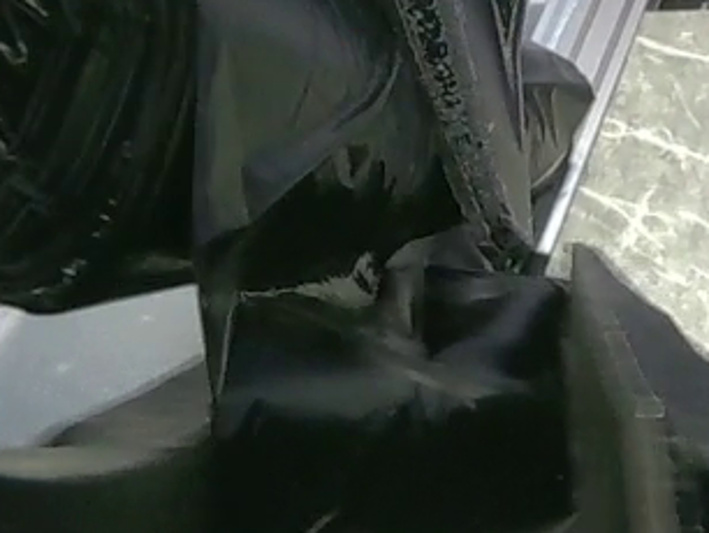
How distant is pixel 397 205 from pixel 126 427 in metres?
0.033

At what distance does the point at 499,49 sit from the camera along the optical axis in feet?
0.372

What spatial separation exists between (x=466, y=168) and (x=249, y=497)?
0.136ft

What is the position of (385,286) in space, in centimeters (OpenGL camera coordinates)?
(0.4, -0.2, -10.2)

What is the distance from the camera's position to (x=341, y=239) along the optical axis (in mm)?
91

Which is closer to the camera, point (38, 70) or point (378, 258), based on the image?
point (38, 70)

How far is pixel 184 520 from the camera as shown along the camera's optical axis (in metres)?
0.070

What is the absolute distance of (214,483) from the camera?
0.253ft

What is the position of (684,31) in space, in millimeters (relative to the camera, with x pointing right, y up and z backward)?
(250, 178, -651)

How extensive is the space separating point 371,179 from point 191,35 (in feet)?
0.111

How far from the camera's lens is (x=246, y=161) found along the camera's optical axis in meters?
0.069

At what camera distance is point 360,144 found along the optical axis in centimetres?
8.7

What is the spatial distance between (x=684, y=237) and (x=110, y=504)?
1.791 feet

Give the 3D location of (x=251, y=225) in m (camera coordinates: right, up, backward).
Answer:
(-0.008, 0.003, -0.073)

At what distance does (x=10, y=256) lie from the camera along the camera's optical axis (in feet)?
0.211

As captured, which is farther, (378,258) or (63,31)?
(378,258)

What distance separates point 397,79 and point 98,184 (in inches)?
1.60

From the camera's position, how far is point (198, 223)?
6.6 centimetres

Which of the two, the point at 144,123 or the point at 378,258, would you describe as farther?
the point at 378,258

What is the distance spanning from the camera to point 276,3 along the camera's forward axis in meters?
0.071
